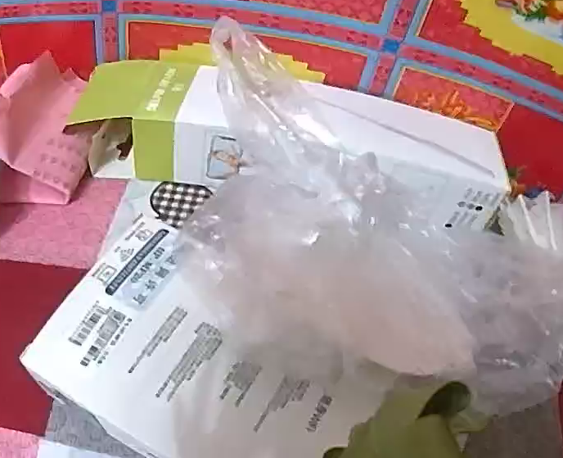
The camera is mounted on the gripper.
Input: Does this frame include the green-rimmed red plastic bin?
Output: no
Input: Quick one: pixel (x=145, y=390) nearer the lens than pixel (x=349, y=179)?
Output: yes
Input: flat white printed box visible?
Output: yes
